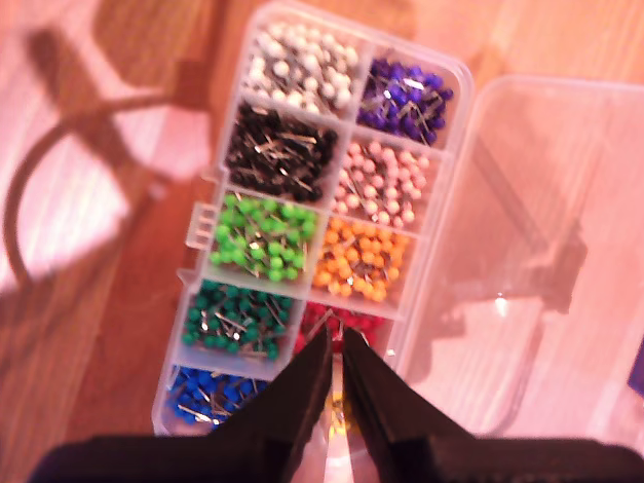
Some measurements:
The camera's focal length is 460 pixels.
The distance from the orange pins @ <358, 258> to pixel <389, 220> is 1.6 centimetres.
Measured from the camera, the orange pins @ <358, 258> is 14.5 centimetres away.
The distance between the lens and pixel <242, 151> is 13.2 centimetres.
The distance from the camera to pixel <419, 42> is 14.5 centimetres.
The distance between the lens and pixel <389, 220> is 14.6 centimetres.
